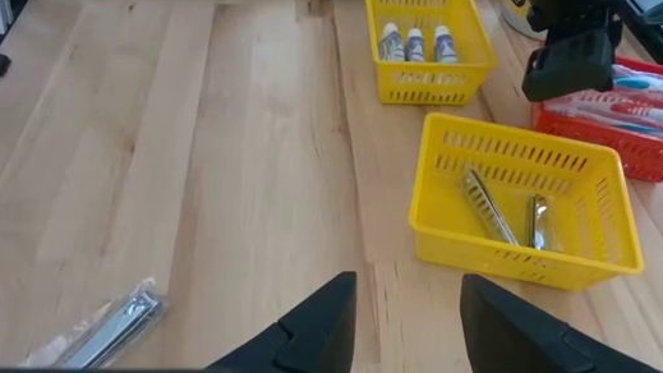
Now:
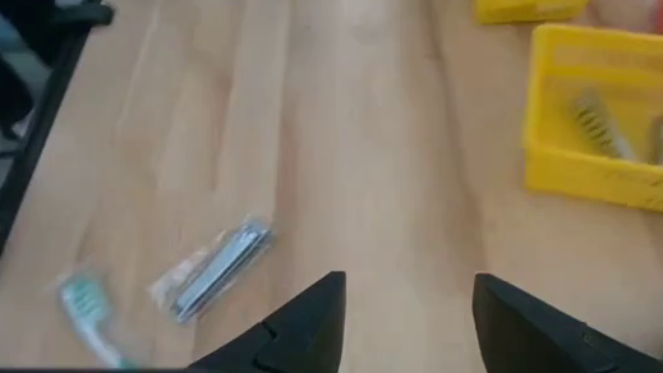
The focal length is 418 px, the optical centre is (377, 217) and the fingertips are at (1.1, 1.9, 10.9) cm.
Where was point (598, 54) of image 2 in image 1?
[477, 141]
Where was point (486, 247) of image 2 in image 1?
[379, 316]
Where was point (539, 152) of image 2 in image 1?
[423, 232]
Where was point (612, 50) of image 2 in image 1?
[488, 138]
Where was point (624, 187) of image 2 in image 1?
[500, 262]
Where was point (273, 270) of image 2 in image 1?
[162, 344]
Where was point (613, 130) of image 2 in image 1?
[495, 207]
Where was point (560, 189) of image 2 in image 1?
[447, 262]
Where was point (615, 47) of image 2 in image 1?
[490, 136]
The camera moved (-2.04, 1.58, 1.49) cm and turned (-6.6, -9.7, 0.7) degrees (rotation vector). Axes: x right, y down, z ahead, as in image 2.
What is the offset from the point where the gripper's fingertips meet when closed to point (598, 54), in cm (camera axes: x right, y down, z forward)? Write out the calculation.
Same point in image 1: (477, 141)
Lens distortion: small
With the camera's turn undone = (477, 141) rotated by (6.6, 9.7, -0.7) degrees = (559, 82)
Disparity in x = 559 - 598 = -39 px
Pixels from centre = 559 - 377 = 182 px
Depth = (focal length * move right - pixels from centre * move ahead) / disparity = (418 * (-2.04) - 182 * 1.49) / (-39) = (-852.72 - 271.18) / (-39) = -1123.9 / (-39) = 28.8 cm
Right of the camera ≈ 15.4 cm
Down from the camera ≈ -11.3 cm
From the fingertips = (right, down, depth) - fingertips = (15.4, -11.3, 28.8) - (1.1, 1.9, 10.9) = (14.3, -13.2, 17.9) cm
Between the fingers? no
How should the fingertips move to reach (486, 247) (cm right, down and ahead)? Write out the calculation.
Same point in image 1: (379, 316)
Lens distortion: small
With the camera's turn undone = (379, 316) rotated by (6.6, 9.7, -0.7) degrees = (451, 267)
Disparity in x = 451 - 486 = -35 px
Pixels from centre = 451 - 377 = 74 px
Depth = (focal length * move right - pixels from centre * move ahead) / disparity = (418 * (-2.04) - 74 * 1.49) / (-35) = (-852.72 - 110.26) / (-35) = -962.98 / (-35) = 27.5 cm
Right of the camera = (x - centre x) * depth / focal length = (486 - 377) * 27.5 / 418 = 7.2 cm
Down from the camera = (y - centre y) * depth / focal length = (247 - 217) * 27.5 / 418 = 2.0 cm
From the fingertips = (right, down, depth) - fingertips = (7.2, 2.0, 27.5) - (1.1, 1.9, 10.9) = (6.1, 0.1, 16.6) cm
Between the fingers? no
